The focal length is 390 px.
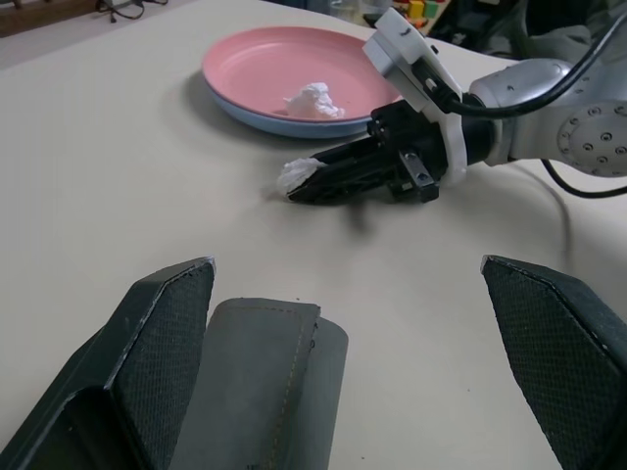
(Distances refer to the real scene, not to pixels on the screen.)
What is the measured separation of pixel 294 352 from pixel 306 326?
0.042 feet

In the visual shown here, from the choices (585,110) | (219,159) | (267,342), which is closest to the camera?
(267,342)

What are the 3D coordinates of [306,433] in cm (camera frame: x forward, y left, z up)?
(13.9, 0.3, -7.1)

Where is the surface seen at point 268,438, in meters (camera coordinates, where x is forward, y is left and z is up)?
(0.133, 0.016, -0.070)

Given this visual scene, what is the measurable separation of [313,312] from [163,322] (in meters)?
0.104

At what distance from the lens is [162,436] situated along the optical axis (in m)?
0.068

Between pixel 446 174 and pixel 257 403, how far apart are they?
0.194 metres

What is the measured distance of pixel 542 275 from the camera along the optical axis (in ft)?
0.256

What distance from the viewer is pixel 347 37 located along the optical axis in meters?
0.434

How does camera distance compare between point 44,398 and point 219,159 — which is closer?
point 44,398

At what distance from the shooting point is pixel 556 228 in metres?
0.274

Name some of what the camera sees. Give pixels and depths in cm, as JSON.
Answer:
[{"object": "grey stitched fabric-covered case", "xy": [260, 383], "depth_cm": 14.6}, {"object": "salmon-pink plate", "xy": [265, 78], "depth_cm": 39.5}]

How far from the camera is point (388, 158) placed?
0.258m

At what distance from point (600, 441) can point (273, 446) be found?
101 mm

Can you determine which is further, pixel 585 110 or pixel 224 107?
pixel 224 107

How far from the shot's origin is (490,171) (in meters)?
0.318

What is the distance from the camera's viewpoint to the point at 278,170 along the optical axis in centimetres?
29.8

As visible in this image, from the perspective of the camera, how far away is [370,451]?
0.162 metres
